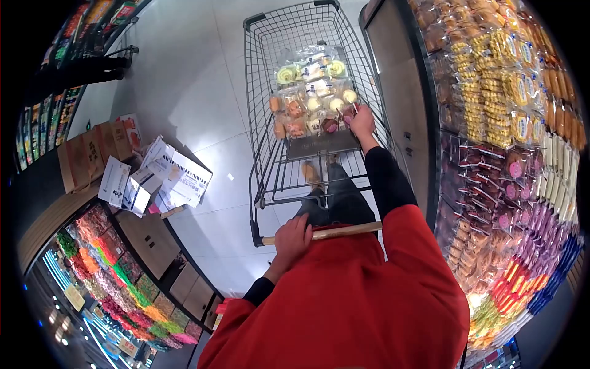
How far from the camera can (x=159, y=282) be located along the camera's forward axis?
1611 mm

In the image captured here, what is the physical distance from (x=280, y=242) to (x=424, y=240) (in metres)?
0.39

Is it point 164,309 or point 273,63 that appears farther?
point 164,309

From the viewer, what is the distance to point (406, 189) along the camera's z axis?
14.11 inches

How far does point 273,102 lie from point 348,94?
32.1 cm

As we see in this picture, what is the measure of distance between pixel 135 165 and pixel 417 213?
6.684 ft

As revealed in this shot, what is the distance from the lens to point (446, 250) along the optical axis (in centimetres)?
60.0

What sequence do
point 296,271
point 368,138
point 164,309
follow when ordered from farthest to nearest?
point 164,309, point 368,138, point 296,271

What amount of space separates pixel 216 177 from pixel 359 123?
4.697 ft

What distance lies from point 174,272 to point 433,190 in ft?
8.83

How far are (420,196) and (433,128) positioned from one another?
41.0 centimetres

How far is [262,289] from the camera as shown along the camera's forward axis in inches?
18.13

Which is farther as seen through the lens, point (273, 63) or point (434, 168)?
point (273, 63)

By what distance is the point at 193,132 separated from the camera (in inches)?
57.13

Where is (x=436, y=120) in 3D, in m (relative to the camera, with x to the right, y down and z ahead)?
(0.520, -0.278, 0.559)

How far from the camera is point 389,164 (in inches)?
15.81

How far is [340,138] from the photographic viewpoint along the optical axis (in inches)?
29.33

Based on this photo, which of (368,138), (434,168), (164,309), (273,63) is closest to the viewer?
(368,138)

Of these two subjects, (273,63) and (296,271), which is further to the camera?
(273,63)

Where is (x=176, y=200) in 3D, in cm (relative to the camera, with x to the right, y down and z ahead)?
(-129.7, 8.5, 165.6)

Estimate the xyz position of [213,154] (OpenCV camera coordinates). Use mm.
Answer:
(-786, -334, 1522)

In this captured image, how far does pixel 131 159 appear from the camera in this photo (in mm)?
1210

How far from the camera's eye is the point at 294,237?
0.53 m
